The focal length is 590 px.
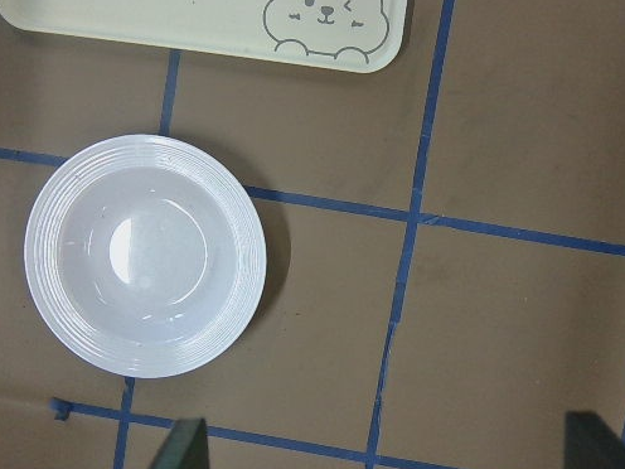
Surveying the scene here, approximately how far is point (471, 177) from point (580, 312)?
163mm

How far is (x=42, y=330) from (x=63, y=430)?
0.102 metres

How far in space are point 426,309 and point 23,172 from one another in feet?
1.338

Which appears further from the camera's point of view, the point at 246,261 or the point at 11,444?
the point at 11,444

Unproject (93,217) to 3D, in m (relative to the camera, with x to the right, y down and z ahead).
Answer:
(-0.202, -0.016, 0.553)

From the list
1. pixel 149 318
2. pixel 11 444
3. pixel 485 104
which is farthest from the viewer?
pixel 11 444

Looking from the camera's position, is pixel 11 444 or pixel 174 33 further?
pixel 11 444

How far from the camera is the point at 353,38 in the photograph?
531 mm

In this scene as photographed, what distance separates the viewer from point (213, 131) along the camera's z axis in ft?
1.816

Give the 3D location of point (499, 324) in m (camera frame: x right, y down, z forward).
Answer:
(0.177, 0.085, 0.551)

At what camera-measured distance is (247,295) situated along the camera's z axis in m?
0.541

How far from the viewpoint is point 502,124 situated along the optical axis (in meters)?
0.530

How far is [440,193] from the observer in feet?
1.778

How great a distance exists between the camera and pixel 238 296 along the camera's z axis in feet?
1.782

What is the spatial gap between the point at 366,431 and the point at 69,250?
0.329 metres

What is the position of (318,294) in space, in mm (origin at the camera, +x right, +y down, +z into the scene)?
(6, 57, 562)

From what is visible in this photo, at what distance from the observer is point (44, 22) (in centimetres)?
55.2

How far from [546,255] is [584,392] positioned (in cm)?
13.7

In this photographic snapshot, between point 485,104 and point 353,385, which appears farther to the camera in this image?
point 353,385

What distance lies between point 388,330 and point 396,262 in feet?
0.217

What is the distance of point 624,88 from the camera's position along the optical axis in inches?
20.38

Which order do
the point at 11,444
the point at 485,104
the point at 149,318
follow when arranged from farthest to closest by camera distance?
1. the point at 11,444
2. the point at 149,318
3. the point at 485,104

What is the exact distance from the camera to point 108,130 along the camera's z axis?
56.2 centimetres
